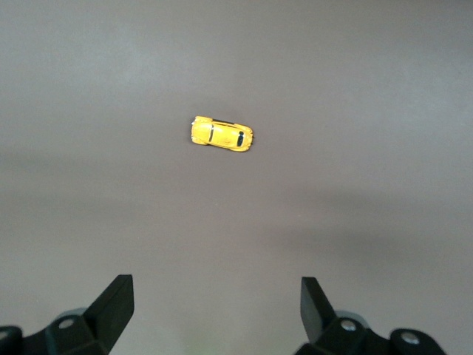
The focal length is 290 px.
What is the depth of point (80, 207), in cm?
55.0
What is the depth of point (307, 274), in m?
0.564
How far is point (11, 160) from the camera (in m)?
0.536
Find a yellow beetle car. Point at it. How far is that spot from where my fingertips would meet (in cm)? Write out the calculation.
Where the fingertips would meet: pixel (219, 282), depth ≈ 16.4 cm
Yellow beetle car: pixel (230, 136), depth ≈ 48.1 cm
Ahead = object depth - fingertip depth = 48.1 - 16.4 = 31.7 cm
Right of the fingertips ≈ -0.2 cm
Down from the fingertips ≈ -13.0 cm
Straight-line distance = √(ahead² + right² + down²) = √(31.7² + (-0.2)² + (-13.0)²) = 34.3 cm
